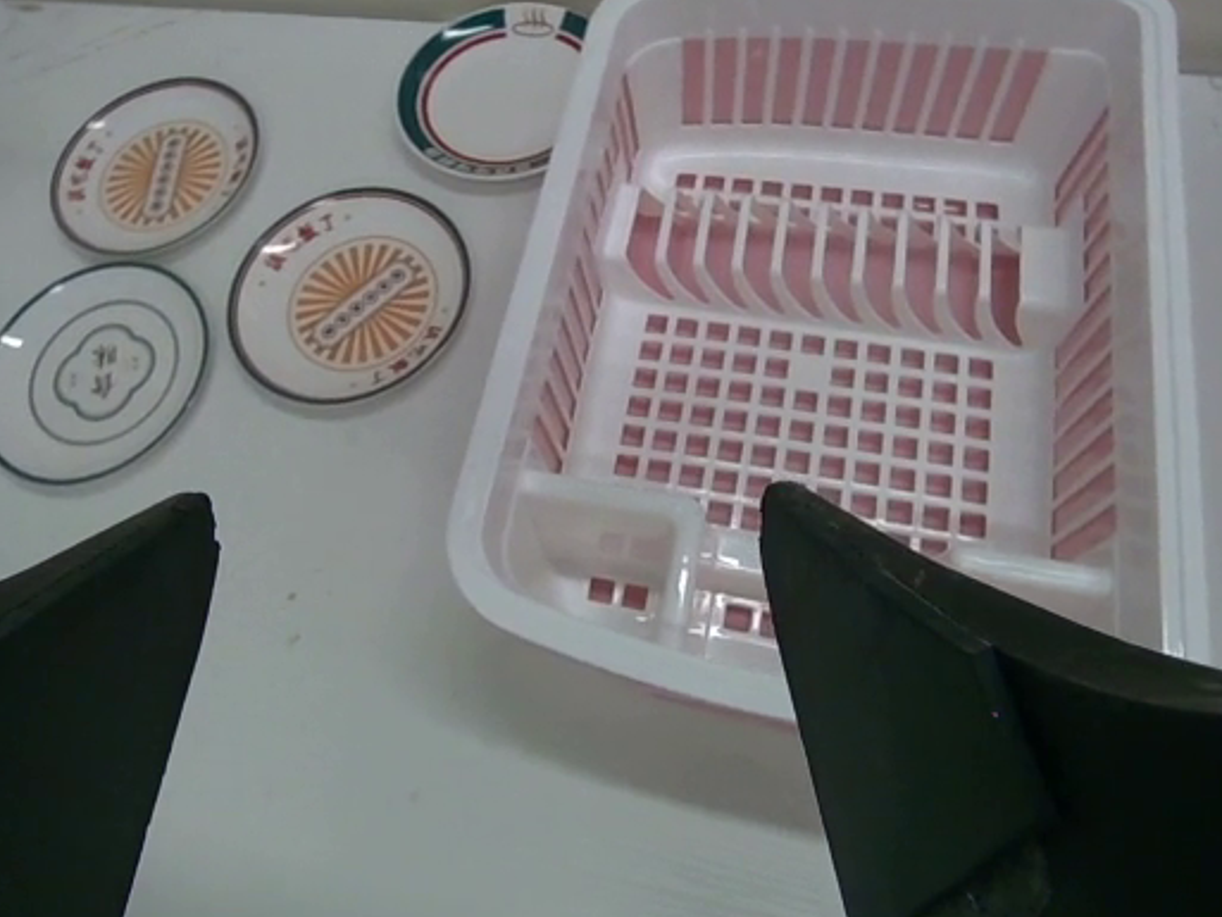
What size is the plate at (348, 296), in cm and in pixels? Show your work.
Actual size ≈ 17.8 cm
Opposite edges: (236, 352), (460, 240)
Size in pixels = √((460 − 236)² + (352 − 240)²) = 250 px
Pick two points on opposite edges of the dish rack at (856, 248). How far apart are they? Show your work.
Actual size ≈ 31.2 cm
Opposite edges: (499, 344), (1175, 344)
Size in pixels = 1175 − 499 = 676 px
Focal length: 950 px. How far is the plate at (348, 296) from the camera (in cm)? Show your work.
Depth = focal length × actual size / size in pixels = 950 × 17.8 / 250 = 67.6 cm
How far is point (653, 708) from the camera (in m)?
0.527
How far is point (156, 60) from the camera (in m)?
0.832
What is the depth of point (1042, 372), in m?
0.548
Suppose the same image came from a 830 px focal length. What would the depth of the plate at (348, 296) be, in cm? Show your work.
Depth = focal length × actual size / size in pixels = 830 × 17.8 / 250 = 59.1 cm
